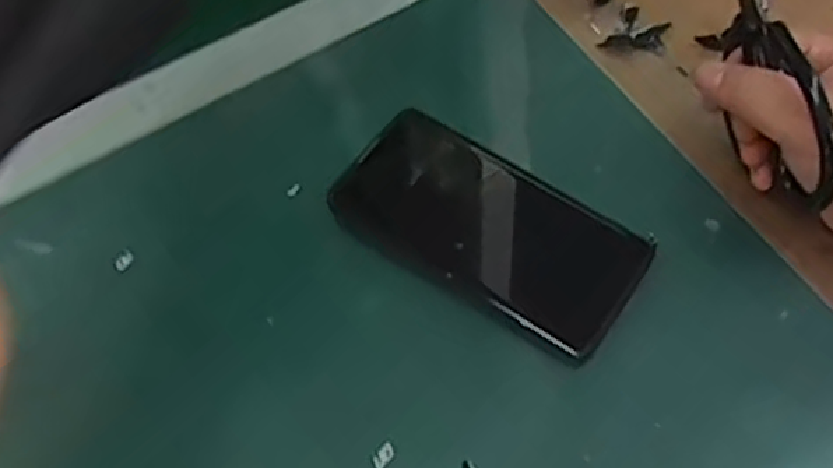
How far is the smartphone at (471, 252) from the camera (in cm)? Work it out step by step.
Edge pixels: (355, 159), (623, 310)
Physical span parallel to the image plane ≈ 16.0 cm
Span in the image = √((623 - 355)² + (310 - 159)²) = 308 px
Focal length ≈ 900 px
Distance from the camera = focal length × physical span / span in the image = 900 × 16.0 / 308 = 46.8 cm
